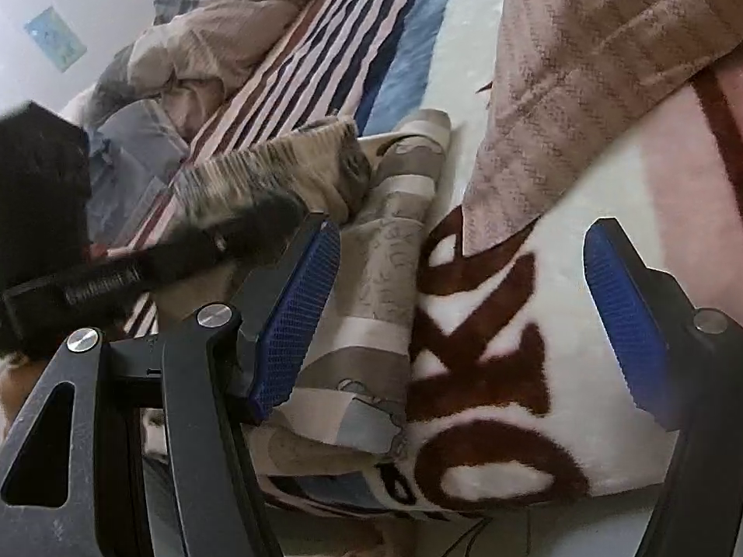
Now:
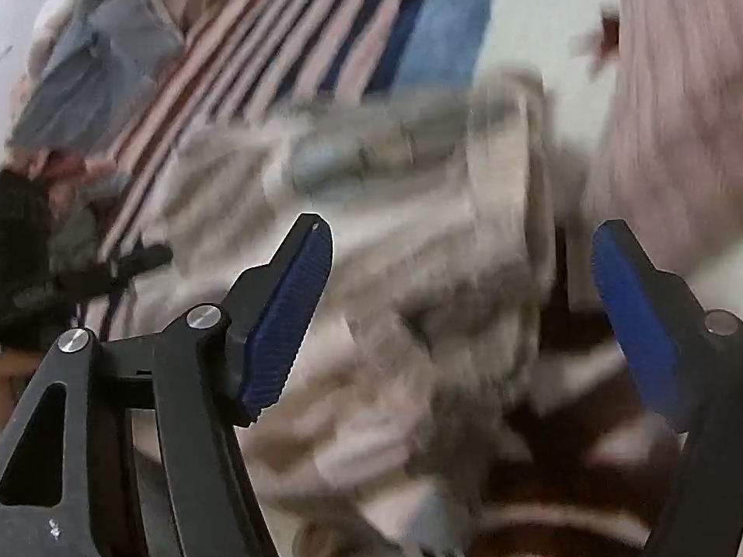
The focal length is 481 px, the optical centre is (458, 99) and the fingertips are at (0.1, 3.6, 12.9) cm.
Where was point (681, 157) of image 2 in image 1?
[517, 133]
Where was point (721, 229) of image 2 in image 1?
[556, 176]
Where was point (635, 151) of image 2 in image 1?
[488, 137]
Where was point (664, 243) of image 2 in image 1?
[515, 193]
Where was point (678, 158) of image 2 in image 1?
[515, 134]
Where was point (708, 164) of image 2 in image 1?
[533, 133]
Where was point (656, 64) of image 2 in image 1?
[499, 77]
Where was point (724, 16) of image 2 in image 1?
[528, 29]
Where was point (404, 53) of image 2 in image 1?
[366, 123]
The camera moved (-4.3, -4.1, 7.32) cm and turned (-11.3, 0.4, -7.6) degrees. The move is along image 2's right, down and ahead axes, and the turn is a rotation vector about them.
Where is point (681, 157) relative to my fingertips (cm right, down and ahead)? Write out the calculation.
In image 1: (517, 133)
Lens distortion: too large to triangulate
Estimated depth ≈ 13.0 cm
Right of the camera ≈ 6.6 cm
Down from the camera ≈ 1.7 cm
From the fingertips = (right, down, depth) - fingertips = (6.6, 1.7, 13.0) - (0.1, 3.6, 12.9) = (6.5, -1.9, 0.1) cm
Is that point where the fingertips would close? no
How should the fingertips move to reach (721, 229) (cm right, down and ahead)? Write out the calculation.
In image 1: (556, 176)
Lens distortion: too large to triangulate
Estimated depth ≈ 12.6 cm
Right of the camera ≈ 8.0 cm
Down from the camera ≈ 3.9 cm
From the fingertips = (right, down, depth) - fingertips = (8.0, 3.9, 12.6) - (0.1, 3.6, 12.9) = (7.9, 0.3, -0.3) cm
Is that point where the fingertips would close? no
